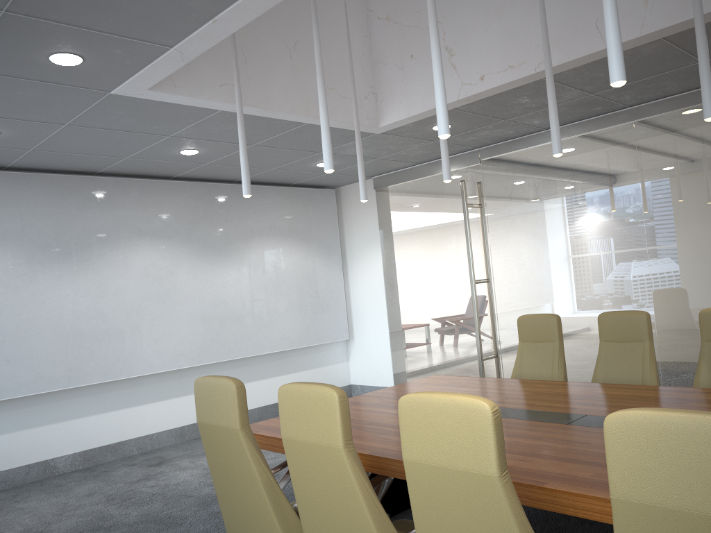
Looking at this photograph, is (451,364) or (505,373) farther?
(451,364)

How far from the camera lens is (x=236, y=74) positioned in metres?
4.97

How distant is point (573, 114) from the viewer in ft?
22.6

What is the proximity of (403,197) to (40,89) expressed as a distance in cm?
558

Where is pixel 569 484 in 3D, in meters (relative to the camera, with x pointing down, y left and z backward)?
(0.93, -0.92, -2.63)

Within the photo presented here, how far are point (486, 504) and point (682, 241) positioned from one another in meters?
5.38

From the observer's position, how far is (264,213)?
912 centimetres

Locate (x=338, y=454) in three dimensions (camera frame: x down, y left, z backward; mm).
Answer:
(809, 73, -2651)

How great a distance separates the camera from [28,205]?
6.89 meters

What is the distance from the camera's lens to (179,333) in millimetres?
8009

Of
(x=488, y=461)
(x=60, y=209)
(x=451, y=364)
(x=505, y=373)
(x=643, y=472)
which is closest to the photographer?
(x=643, y=472)

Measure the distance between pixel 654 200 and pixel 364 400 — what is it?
158 inches

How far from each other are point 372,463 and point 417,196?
609 centimetres

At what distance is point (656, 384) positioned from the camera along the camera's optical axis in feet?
16.2

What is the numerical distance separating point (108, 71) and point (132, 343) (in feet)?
13.4

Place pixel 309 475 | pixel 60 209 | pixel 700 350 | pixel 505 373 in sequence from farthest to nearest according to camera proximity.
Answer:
pixel 505 373
pixel 60 209
pixel 700 350
pixel 309 475

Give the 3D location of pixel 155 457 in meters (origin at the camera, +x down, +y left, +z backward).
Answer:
(2.30, 2.41, -7.44)

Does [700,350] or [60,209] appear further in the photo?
[60,209]

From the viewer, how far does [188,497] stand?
577 cm

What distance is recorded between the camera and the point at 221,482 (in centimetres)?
351

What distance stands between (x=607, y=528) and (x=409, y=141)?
15.4 feet

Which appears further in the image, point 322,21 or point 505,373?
point 505,373

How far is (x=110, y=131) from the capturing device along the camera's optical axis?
583cm
